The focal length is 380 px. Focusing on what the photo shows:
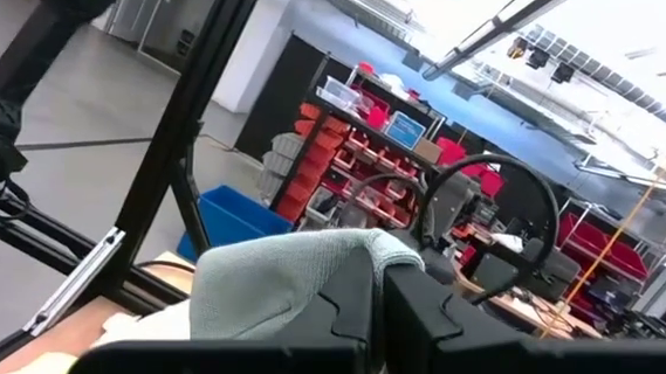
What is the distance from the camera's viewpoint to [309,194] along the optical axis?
2524 mm

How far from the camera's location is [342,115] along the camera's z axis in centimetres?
245.0

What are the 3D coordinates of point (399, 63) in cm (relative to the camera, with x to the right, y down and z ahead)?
(86.9, -160.8, 496.8)

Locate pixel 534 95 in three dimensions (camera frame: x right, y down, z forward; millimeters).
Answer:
(2391, -1091, 4497)

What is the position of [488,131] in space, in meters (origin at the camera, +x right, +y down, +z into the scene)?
(2.003, -0.714, 4.876)

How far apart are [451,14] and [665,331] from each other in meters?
4.251

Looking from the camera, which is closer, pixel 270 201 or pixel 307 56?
pixel 270 201

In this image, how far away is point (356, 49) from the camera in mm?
5031

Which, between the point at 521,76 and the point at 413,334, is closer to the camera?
the point at 413,334

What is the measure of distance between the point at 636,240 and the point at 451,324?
237.23 inches

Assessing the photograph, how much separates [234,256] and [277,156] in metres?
2.526

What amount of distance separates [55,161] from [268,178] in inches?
54.15

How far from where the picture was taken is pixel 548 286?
8.731 ft

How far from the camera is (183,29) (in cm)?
544.9

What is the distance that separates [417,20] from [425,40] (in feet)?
0.973

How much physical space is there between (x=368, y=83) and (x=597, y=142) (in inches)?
111.52

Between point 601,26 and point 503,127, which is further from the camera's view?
point 503,127

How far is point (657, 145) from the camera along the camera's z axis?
416.3cm

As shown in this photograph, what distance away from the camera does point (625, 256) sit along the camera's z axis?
14.842 feet

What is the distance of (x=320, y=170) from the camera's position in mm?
2495

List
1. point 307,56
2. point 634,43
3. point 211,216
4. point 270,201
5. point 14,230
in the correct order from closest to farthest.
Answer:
point 14,230
point 211,216
point 270,201
point 634,43
point 307,56

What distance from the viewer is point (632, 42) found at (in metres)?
3.312

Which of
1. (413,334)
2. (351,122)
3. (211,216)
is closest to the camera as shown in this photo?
(413,334)
